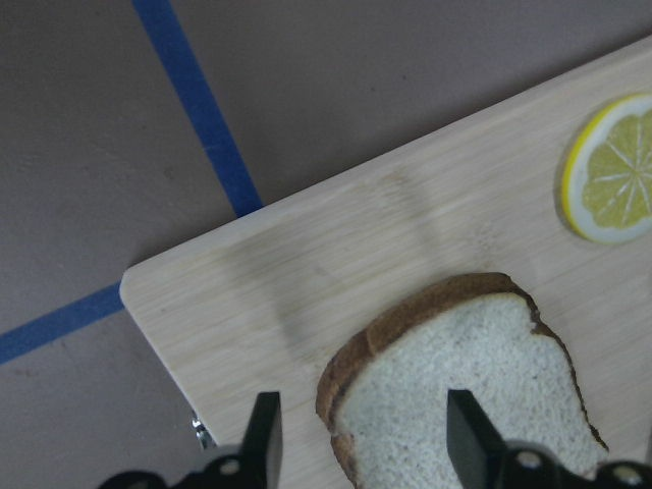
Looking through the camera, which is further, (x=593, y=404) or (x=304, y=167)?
(x=593, y=404)

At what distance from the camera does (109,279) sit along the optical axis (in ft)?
0.529

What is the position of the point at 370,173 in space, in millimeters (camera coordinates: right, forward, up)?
(14, 159, 24)

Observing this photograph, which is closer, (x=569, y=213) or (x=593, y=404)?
(x=569, y=213)

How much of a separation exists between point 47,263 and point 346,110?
0.111 metres

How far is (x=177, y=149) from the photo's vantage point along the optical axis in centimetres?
15.2

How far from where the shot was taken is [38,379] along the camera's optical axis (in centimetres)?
16.8

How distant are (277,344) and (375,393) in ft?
0.134

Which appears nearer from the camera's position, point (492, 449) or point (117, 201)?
point (492, 449)

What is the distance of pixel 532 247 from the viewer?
185 millimetres

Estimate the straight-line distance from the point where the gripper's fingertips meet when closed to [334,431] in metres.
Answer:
0.021

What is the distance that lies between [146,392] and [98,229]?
0.067m

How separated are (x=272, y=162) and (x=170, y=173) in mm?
33

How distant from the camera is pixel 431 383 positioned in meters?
0.181

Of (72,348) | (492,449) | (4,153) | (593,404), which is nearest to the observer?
(492,449)

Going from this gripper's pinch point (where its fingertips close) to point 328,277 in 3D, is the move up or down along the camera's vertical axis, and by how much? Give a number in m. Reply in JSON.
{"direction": "up", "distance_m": 0.046}

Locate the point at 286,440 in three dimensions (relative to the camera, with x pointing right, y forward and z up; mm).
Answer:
(-16, 187, -77)

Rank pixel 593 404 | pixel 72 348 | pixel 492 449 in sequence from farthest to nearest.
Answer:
pixel 593 404, pixel 72 348, pixel 492 449

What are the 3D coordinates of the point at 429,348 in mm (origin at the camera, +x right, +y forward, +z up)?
(37, 175, -38)

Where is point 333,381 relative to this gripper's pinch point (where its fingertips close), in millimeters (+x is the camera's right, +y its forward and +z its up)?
(-10, 13, 8)

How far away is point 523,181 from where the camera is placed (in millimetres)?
172

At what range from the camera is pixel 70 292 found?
0.524ft

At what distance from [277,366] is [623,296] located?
15.4 centimetres

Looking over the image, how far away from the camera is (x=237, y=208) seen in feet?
0.537

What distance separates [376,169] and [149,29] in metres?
0.081

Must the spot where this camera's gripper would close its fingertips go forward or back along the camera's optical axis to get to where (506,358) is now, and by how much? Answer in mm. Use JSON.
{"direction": "forward", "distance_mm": 24}

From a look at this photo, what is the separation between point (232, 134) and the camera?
0.155 m
